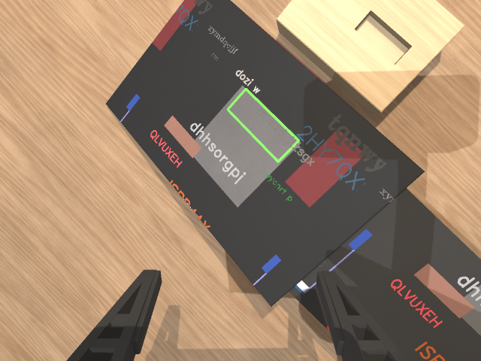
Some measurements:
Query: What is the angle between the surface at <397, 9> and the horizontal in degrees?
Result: Approx. 0 degrees
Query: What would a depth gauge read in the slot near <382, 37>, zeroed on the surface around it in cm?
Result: Approx. 0.6 cm
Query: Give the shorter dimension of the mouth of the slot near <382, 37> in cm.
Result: Approx. 1.1 cm
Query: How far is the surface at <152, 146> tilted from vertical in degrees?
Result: Approx. 74 degrees
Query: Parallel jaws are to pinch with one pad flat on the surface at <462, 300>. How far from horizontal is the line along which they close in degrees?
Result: Approx. 90 degrees
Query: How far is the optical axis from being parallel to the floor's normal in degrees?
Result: Approx. 14 degrees
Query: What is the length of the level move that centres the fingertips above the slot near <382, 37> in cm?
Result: Approx. 12.0 cm
